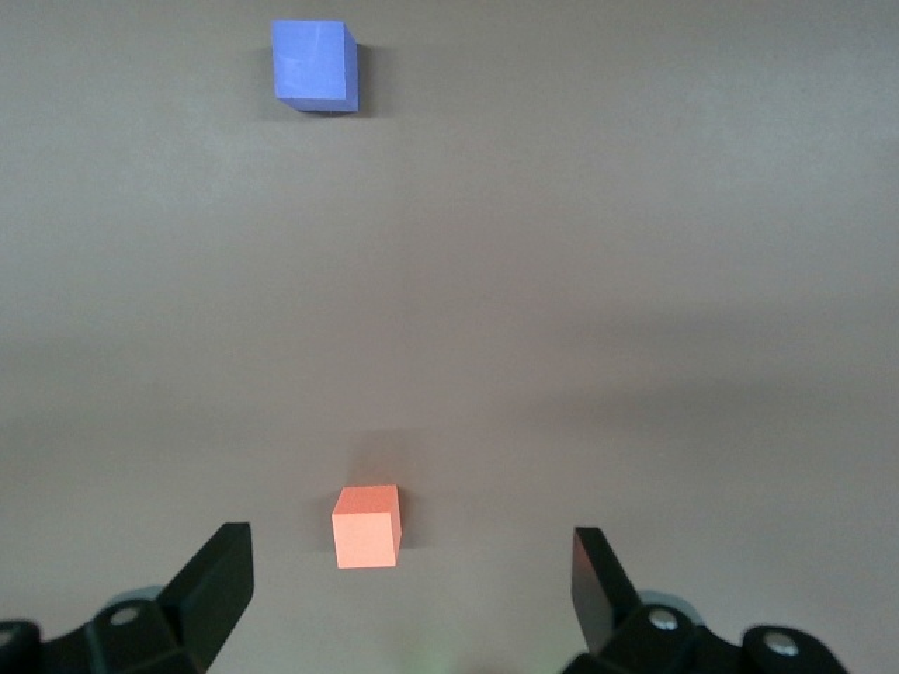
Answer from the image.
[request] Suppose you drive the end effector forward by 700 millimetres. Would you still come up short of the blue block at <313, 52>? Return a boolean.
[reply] False
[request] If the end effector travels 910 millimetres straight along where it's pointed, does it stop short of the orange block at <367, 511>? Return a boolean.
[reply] False
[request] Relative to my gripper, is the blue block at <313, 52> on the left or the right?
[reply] Left.
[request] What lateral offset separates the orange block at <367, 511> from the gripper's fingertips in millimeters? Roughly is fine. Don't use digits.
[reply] Seventy-three millimetres to the left.
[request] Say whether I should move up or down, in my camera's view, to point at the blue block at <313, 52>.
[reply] Up.
